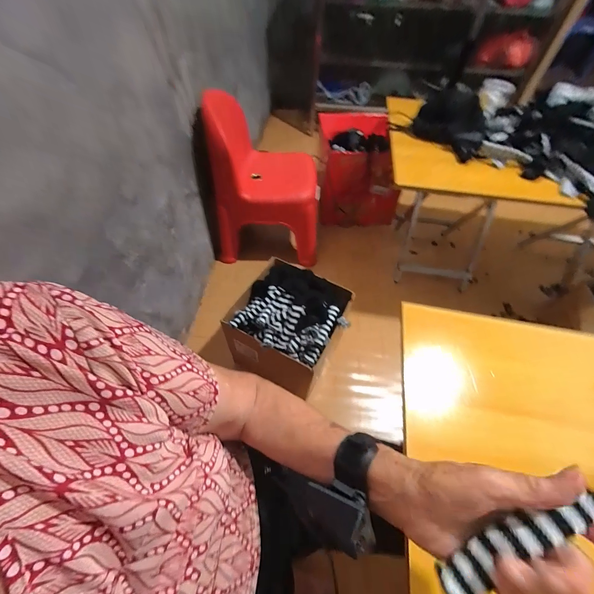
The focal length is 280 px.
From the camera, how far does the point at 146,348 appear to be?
9.26 inches

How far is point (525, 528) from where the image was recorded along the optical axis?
199mm

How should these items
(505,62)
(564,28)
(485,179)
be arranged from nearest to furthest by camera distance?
(485,179)
(564,28)
(505,62)

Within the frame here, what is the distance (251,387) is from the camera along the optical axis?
35.7 centimetres

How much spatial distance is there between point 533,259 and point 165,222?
1.587 meters

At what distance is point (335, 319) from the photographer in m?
0.756

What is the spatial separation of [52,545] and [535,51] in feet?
8.342

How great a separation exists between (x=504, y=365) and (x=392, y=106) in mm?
1094

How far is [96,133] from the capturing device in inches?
19.74

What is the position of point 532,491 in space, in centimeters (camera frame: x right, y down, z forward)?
(15.9, 13.2, 19.1)

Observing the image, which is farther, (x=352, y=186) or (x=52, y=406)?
(x=352, y=186)

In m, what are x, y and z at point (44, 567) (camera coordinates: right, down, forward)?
(-0.145, 0.155, 0.161)

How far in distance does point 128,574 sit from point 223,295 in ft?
3.549

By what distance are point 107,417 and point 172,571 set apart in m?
0.139

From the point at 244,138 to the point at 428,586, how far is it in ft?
4.226

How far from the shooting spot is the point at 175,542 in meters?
0.226

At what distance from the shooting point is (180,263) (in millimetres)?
912

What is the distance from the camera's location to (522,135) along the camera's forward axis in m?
0.810

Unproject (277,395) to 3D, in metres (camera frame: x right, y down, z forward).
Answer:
(-0.024, 0.122, 0.349)

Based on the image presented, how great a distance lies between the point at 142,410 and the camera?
0.214 meters

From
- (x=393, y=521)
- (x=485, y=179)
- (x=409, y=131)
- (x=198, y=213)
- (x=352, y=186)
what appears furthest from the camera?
(x=352, y=186)

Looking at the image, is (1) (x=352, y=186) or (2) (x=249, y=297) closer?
(2) (x=249, y=297)

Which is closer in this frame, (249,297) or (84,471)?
(84,471)
